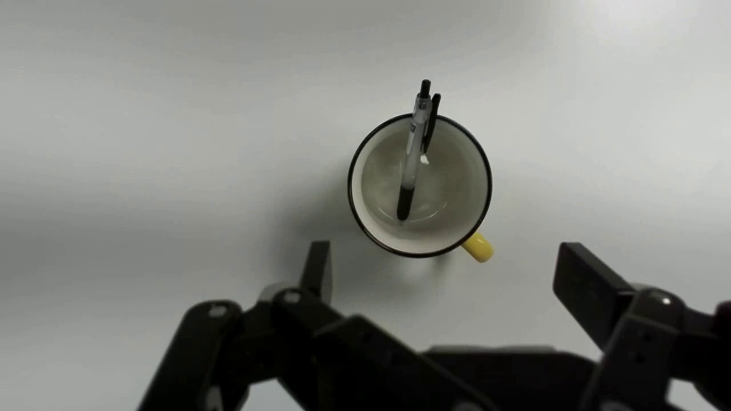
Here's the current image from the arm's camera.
Prompt: i need the depth for point (367,166)
1. 0.20 m 2. 0.12 m 3. 0.31 m
Response: 3

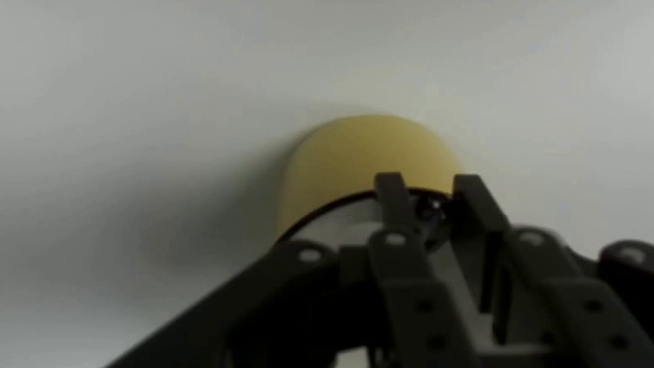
Prompt: i need the depth for point (557,198)
1. 0.28 m 2. 0.54 m
Response: 1

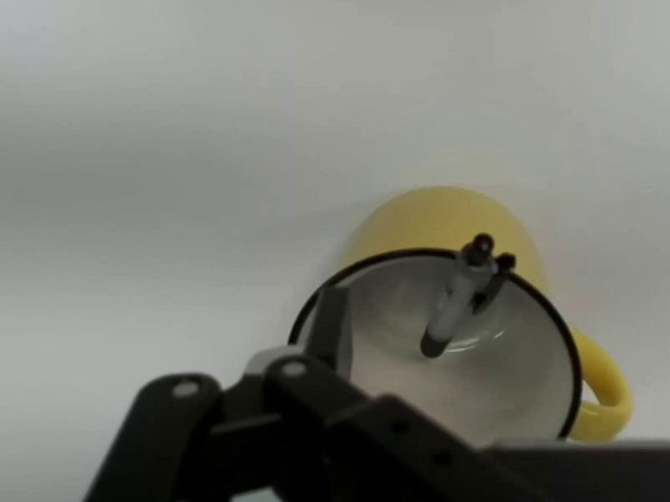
Prompt: i need the depth for point (84,364)
1. 0.20 m 2. 0.34 m
Response: 2

